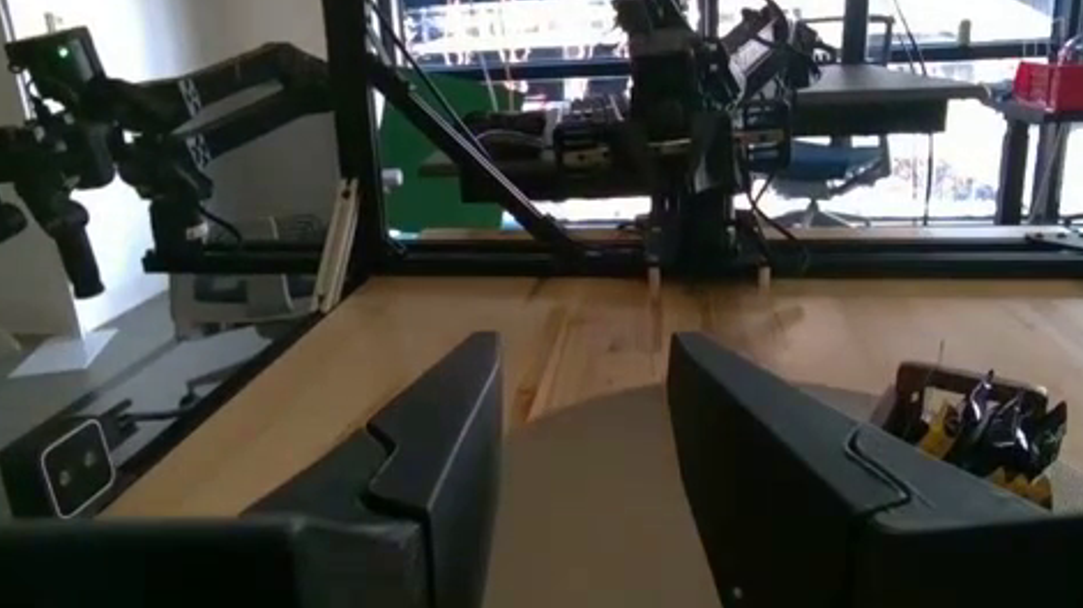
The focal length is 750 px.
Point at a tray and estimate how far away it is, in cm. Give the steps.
Position in the image: (964, 427)
Edges: (896, 382), (1057, 454)
Size in the image = √((1057 - 896)² + (454 - 382)²) = 176 px
Physical size ≈ 8.0 cm
Depth = focal length · physical size / size in the image = 750 · 8.0 / 176 = 34.1 cm
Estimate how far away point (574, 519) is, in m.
0.398
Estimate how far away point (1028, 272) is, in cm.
70.3
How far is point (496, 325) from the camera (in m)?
0.661
